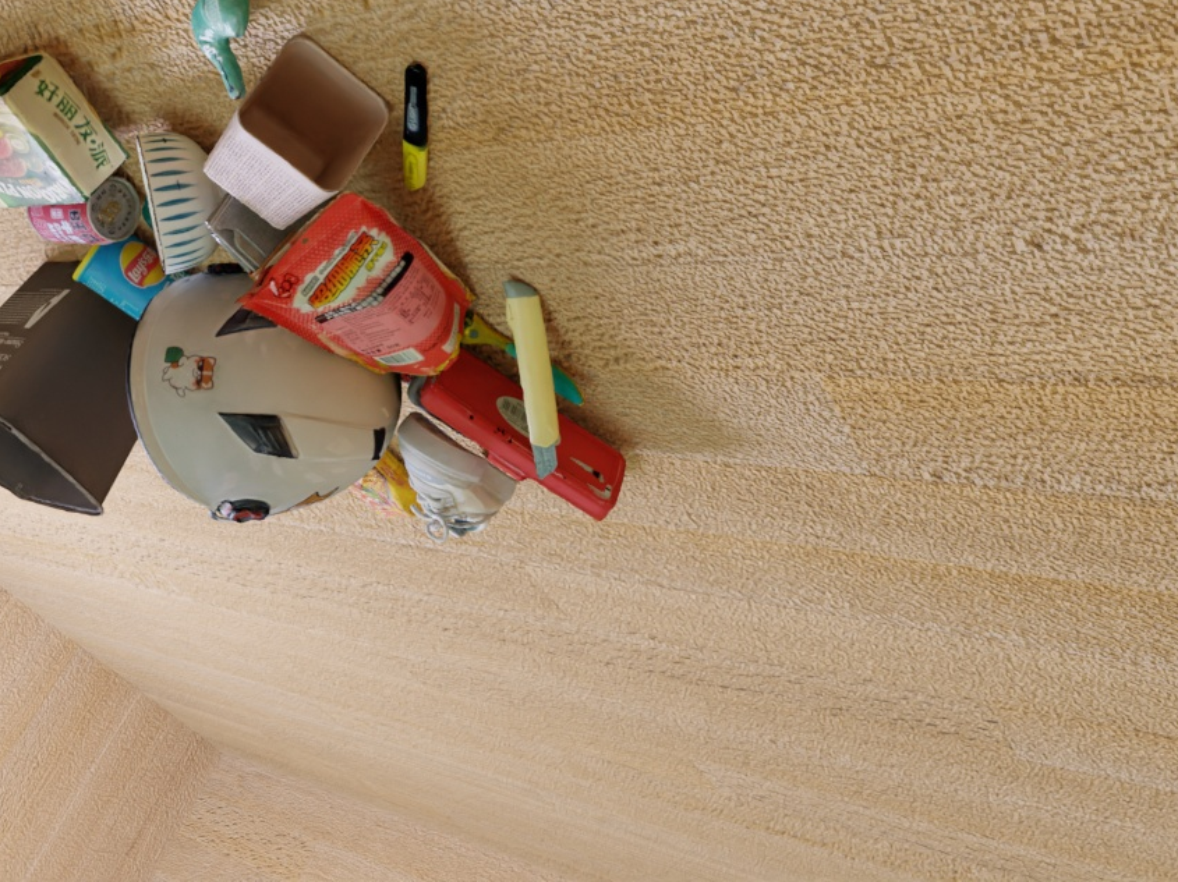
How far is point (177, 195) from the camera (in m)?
1.035
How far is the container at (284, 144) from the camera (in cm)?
93.3
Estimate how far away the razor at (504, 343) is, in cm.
109.3
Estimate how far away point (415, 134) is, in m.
0.905
